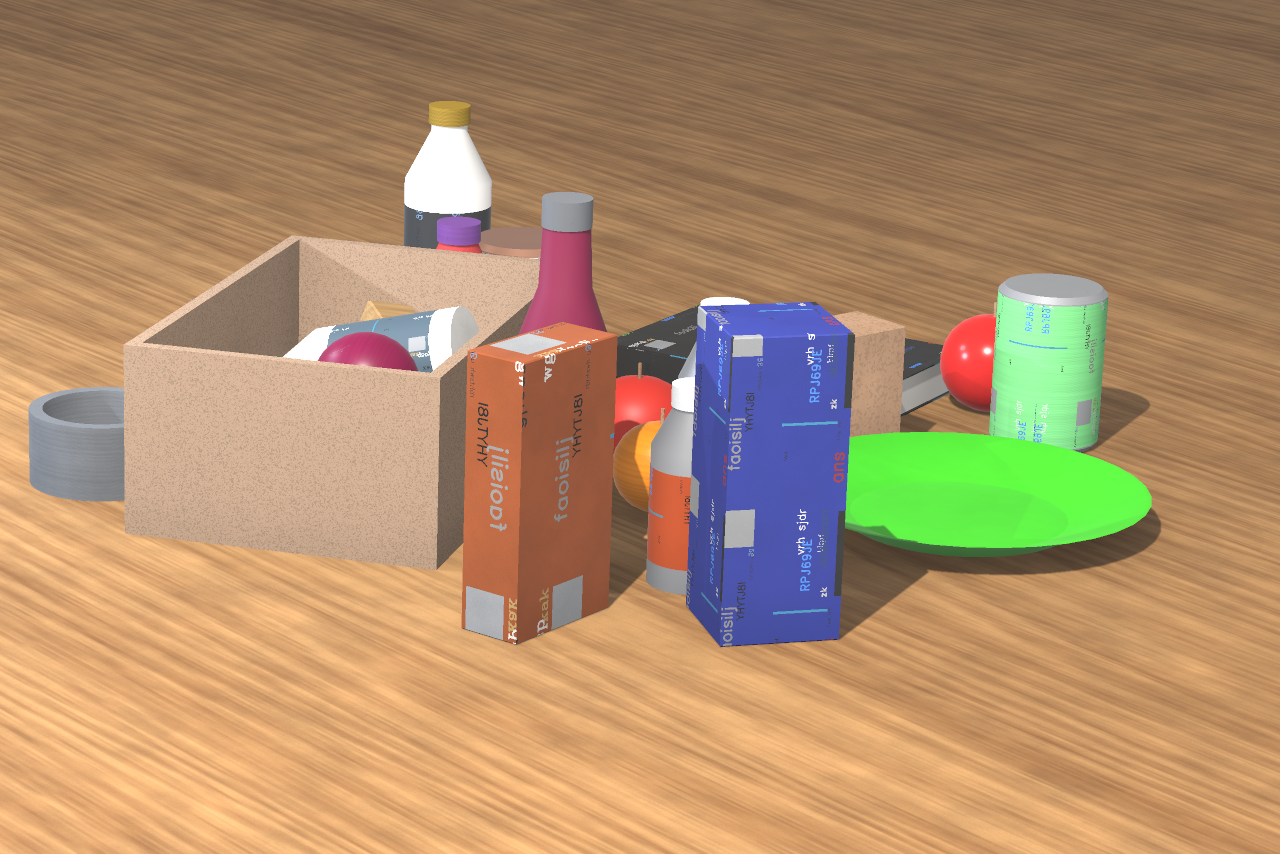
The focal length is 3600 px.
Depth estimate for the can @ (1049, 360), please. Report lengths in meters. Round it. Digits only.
2.4

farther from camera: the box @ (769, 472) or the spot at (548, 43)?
spot at (548, 43)

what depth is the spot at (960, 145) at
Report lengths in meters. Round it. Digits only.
3.4

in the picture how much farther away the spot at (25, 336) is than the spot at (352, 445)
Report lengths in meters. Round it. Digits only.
0.5

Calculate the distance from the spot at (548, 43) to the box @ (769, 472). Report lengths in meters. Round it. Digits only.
1.8

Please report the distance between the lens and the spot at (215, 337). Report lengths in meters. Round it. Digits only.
2.3

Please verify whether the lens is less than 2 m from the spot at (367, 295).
No.

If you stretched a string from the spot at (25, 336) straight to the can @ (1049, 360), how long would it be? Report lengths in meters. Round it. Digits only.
0.8

